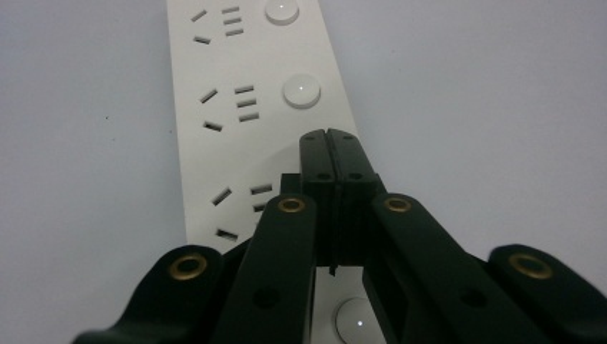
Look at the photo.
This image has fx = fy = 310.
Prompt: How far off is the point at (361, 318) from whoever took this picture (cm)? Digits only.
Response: 9.3

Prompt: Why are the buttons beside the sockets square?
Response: The buttons beside the sockets are round, not square.

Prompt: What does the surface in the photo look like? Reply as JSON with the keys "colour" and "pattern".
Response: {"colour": "pale grey-white", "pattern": "plain"}

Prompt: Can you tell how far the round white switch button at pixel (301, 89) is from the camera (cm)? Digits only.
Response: 12.2

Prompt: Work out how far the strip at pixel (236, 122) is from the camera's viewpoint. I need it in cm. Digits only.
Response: 12.0

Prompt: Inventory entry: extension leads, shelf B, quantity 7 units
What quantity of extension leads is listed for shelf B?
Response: 7 units

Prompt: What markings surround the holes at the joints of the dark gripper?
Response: Brass-coloured rings

